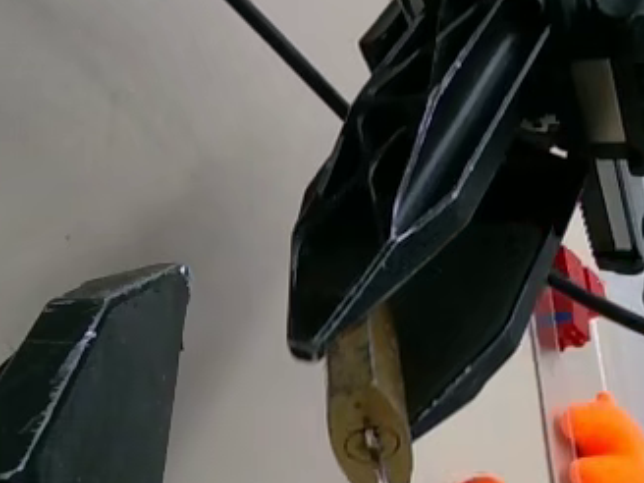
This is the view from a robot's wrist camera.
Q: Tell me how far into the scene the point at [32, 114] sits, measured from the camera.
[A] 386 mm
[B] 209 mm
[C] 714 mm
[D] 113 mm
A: [B] 209 mm
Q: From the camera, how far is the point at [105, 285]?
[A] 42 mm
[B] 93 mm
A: [B] 93 mm
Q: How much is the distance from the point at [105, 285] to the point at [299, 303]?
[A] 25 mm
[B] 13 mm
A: [A] 25 mm
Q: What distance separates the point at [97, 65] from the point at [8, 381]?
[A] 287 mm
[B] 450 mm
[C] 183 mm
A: [C] 183 mm
